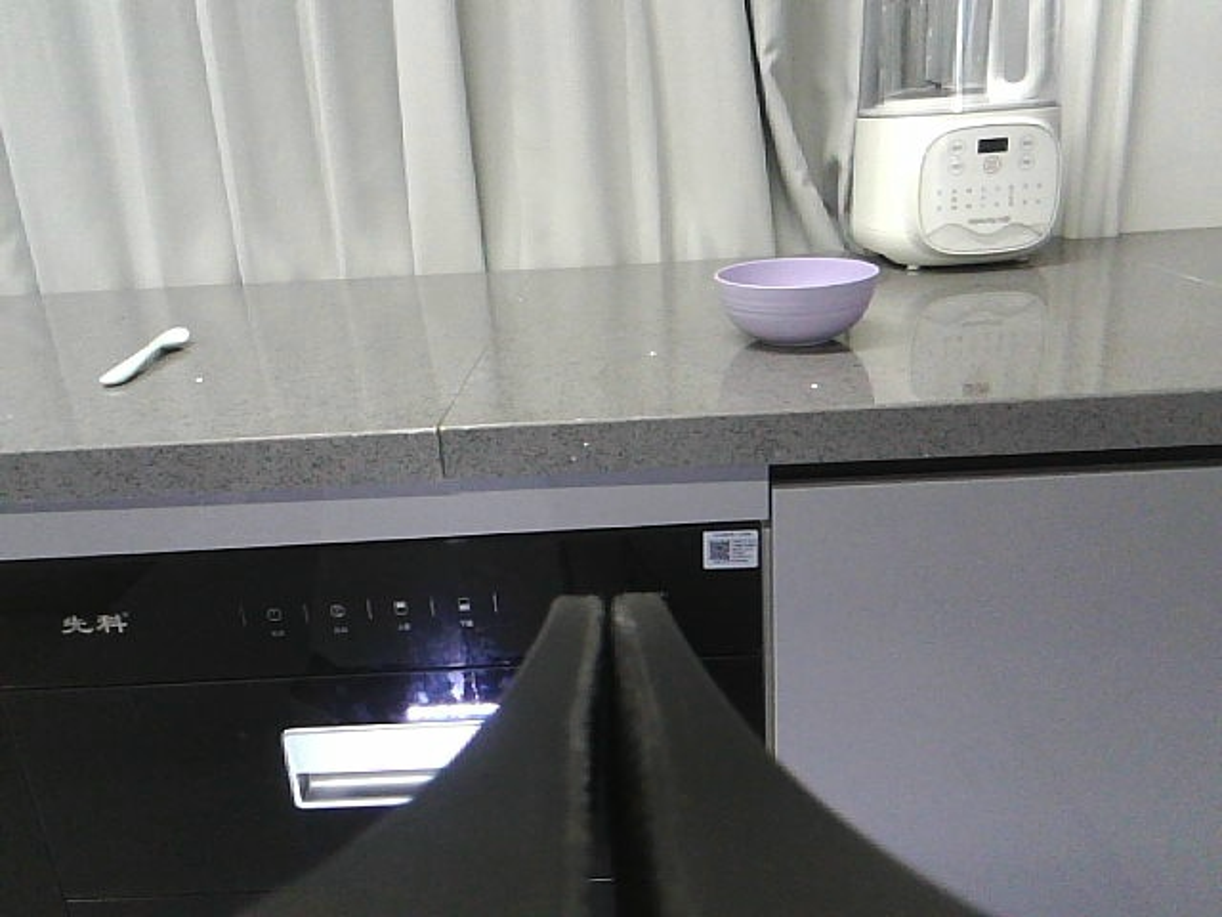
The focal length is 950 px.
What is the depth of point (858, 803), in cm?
77.0
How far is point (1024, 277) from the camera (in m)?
1.01
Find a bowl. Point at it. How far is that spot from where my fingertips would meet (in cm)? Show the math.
Where the fingertips would meet: pixel (611, 666), depth ≈ 12.0 cm
Bowl: pixel (787, 300), depth ≈ 74.6 cm
Forward = object depth - fingertip depth = 74.6 - 12.0 = 62.6 cm
Right of the fingertips ≈ 13.7 cm
Down from the fingertips ≈ -12.9 cm
Straight-line distance = √(forward² + right² + down²) = √(62.6² + 13.7² + (-12.9)²) = 65.4 cm
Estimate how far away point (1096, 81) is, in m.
1.16
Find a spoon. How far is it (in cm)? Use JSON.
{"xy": [172, 339], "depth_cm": 92.4}
